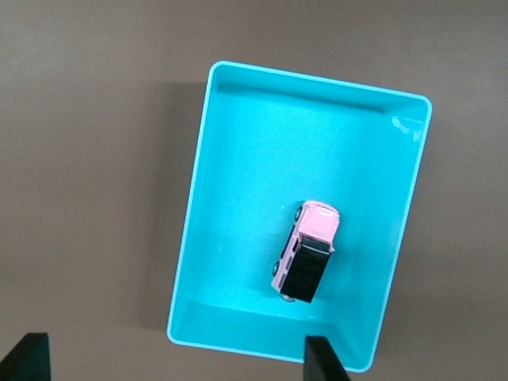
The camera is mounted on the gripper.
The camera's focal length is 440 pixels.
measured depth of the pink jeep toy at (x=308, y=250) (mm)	529
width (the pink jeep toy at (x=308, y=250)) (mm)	58
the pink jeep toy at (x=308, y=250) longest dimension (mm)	130
